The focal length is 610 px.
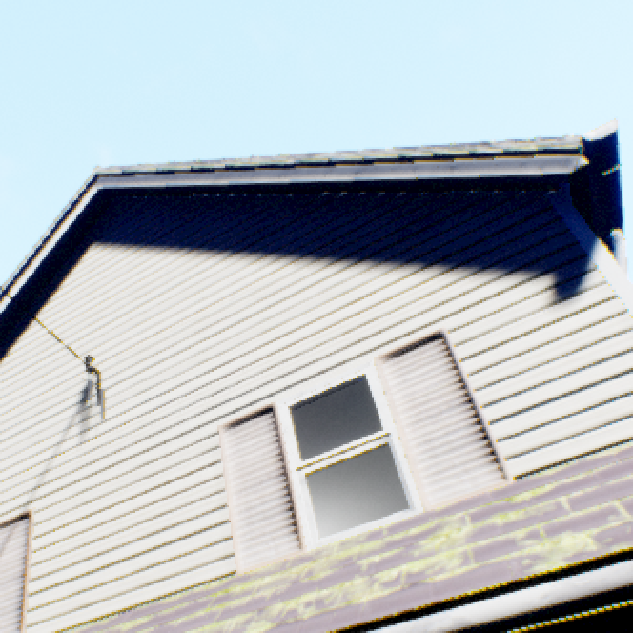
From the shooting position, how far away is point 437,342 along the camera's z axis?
5698mm

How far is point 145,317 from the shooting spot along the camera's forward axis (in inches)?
305

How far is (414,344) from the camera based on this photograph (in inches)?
228

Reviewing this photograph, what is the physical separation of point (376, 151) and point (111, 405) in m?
4.13

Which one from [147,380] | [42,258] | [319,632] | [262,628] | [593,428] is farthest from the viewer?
[42,258]

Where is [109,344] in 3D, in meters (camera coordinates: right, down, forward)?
(-2.73, 0.36, 7.78)

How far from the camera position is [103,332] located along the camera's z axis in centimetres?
797

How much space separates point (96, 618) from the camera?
543 centimetres

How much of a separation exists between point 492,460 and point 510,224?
2391mm

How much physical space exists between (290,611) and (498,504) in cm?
164

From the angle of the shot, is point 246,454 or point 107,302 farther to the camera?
point 107,302

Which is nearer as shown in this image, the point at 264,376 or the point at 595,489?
the point at 595,489

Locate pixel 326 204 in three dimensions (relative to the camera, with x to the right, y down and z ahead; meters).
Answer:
(0.08, -1.27, 7.46)

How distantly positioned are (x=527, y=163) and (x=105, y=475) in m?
5.23

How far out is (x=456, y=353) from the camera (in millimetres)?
5549

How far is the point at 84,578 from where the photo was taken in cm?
576

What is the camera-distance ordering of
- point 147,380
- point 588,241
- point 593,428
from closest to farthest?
point 593,428 → point 588,241 → point 147,380

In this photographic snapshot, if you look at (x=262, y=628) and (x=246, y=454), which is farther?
(x=246, y=454)

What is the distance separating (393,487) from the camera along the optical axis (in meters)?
9.40

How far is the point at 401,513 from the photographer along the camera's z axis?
4.94 m

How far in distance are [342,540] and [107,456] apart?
10.3ft

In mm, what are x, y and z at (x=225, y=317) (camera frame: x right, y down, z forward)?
(-1072, 21, 7107)

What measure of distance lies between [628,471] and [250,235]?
506 cm
